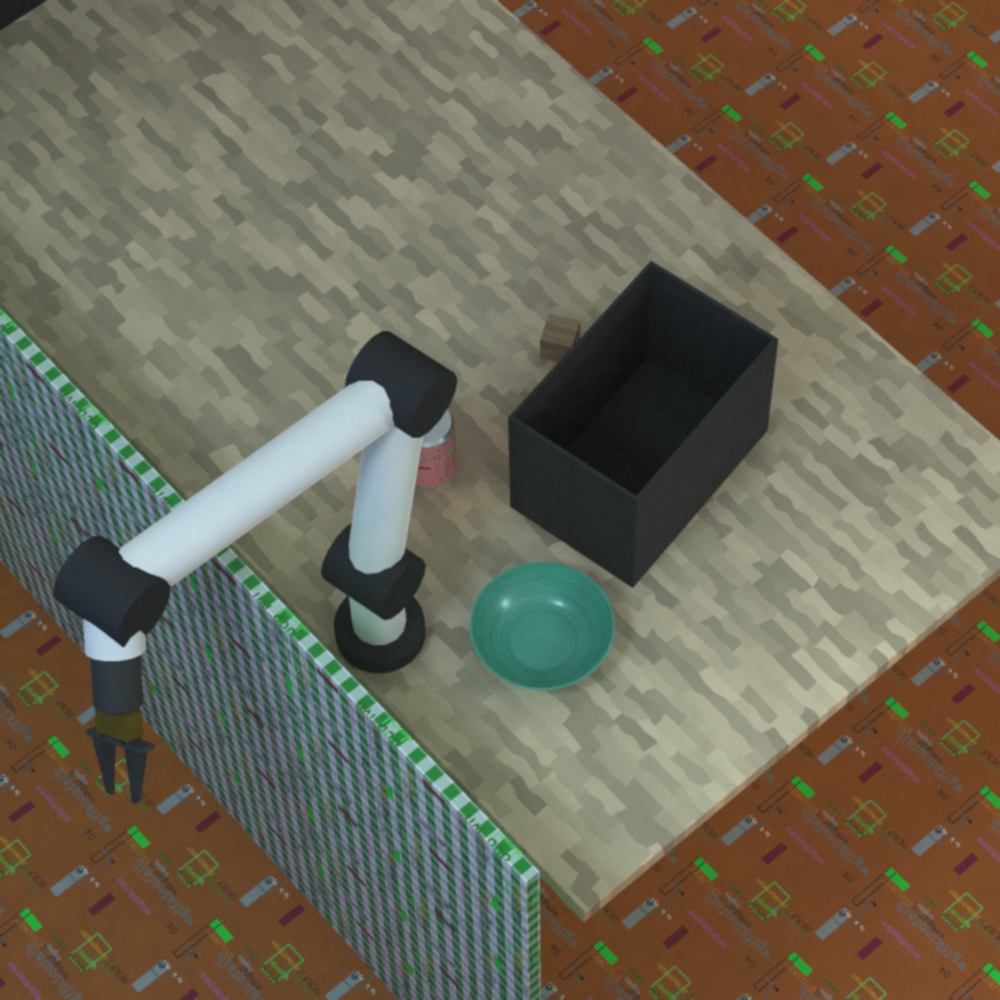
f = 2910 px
If I'm looking through this camera, how far away is the bowl located at <542, 626>?
A. 25.2 ft
B. 12.2 ft
C. 5.9 ft
D. 52.1 ft
B

What distance is there between the bowl located at <542, 626> and the cube located at <558, 337>?
A. 1.4 ft
B. 2.8 ft
A

Has the point at <406, 962> got more than 27 ft of space between it and the camera?
A. No
B. Yes
A

Is the distance from the camera to the point at <469, 414> smaller than the distance from the camera to the point at <777, 231>?
A. No
B. Yes
B

Depth to the point at <417, 368>, please.
A. 20.5 ft
B. 10.8 ft
B

Depth estimate for the point at <937, 577>, please.
A. 12.3 ft
B. 36.2 ft
C. 21.1 ft
A

What's the straight distance from the point at <406, 962> over to the point at <777, 231>?
A. 1.7 ft
B. 2.9 ft
C. 8.3 ft
D. 4.9 ft
D

